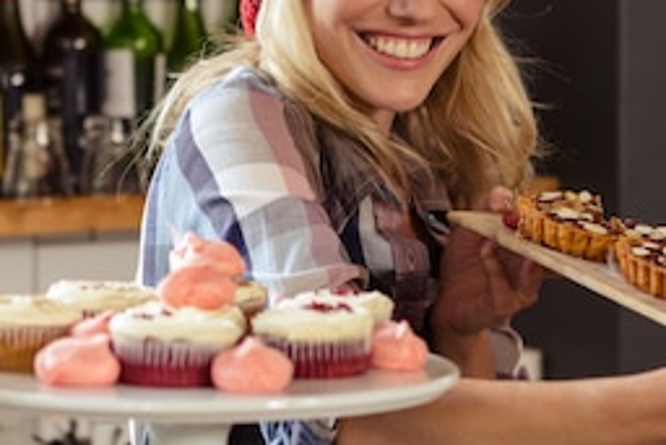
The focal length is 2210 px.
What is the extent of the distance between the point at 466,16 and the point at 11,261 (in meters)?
1.79

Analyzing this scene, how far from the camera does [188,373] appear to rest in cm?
160

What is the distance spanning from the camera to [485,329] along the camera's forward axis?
8.14 feet

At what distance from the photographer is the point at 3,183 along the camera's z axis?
12.3ft

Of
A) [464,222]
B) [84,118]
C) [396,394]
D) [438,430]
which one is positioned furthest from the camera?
[84,118]

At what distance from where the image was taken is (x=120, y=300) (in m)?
1.77

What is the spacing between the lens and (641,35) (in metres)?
3.97

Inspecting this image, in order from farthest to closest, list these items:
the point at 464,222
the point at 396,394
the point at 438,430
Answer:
the point at 464,222 → the point at 438,430 → the point at 396,394

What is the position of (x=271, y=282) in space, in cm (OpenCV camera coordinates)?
(-6, 6, 205)

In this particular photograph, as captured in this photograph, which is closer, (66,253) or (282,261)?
(282,261)

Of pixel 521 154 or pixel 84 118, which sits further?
pixel 84 118

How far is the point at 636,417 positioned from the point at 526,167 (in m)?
0.81

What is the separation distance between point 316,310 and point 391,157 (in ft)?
2.48

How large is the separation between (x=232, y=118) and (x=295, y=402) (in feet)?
2.35

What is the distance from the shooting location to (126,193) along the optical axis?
3789 mm

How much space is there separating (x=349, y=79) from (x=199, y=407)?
0.96 meters

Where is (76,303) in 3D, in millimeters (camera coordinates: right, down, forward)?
(-203, 64, 1752)

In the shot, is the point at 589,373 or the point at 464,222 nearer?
the point at 464,222

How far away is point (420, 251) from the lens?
2.38m

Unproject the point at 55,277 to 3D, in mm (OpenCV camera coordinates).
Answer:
(-516, 102, 4112)

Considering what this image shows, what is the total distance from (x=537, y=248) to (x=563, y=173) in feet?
6.27

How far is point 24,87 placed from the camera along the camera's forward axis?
3.82 meters

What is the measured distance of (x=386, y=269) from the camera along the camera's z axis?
7.69ft
